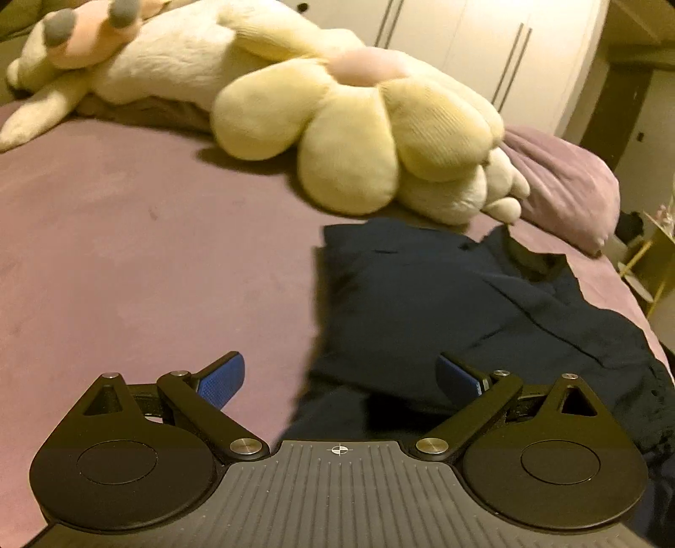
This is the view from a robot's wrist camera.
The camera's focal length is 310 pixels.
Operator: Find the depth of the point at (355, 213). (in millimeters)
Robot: approx. 437 mm
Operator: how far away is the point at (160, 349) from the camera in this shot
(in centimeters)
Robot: approx. 20.5 cm
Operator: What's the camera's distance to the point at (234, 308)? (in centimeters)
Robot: approx. 25.7 cm
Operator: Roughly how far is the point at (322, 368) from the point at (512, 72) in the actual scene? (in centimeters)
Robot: approx. 213.9 cm
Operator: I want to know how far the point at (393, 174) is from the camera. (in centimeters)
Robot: approx. 42.0 cm
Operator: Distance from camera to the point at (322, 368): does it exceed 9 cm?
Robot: yep
